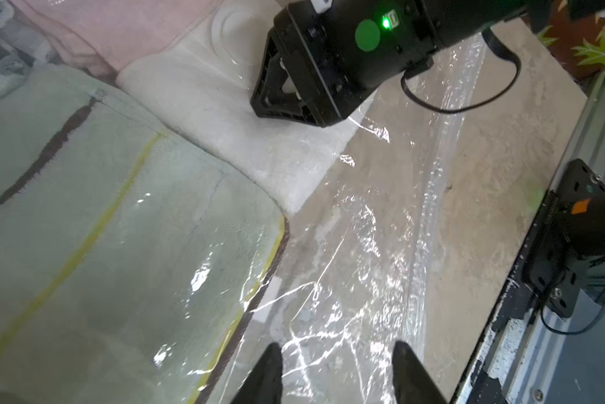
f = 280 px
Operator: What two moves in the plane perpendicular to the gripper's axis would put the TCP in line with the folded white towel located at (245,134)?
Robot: left by 79 millimeters, up by 26 millimeters
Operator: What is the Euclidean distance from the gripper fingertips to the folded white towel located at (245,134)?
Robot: roughly 188 millimeters
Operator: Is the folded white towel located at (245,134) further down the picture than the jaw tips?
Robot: no
